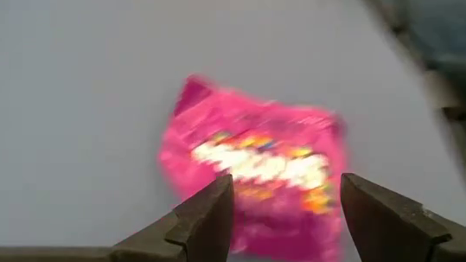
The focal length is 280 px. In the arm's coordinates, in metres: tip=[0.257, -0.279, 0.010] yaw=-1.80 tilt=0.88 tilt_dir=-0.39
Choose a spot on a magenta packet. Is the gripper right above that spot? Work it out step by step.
Magenta packet: at (257, 181)
Spot straight below the gripper: (280, 196)
Gap right in the image ~ -0.011 m
Gap up in the image ~ 0.007 m
Image right, in the arm's axes = (cos(yaw), sin(yaw)) = (cos(-1.80), sin(-1.80)) = (-0.227, -0.974)
Image up, in the arm's axes = (-sin(yaw), cos(yaw)) = (0.974, -0.227)
Move = gap right * image right + gap up * image up = -0.011 * (-0.227, -0.974) + 0.007 * (0.974, -0.227) = (0.009, 0.009) m
Goal = tip + move = (0.257, -0.279) + (0.009, 0.009) = (0.266, -0.270) m
Distance to move = sqrt(0.009**2 + 0.009**2) = 0.013 m
Lined up (within 0.02 m)? 0.013 < 0.02, so yes
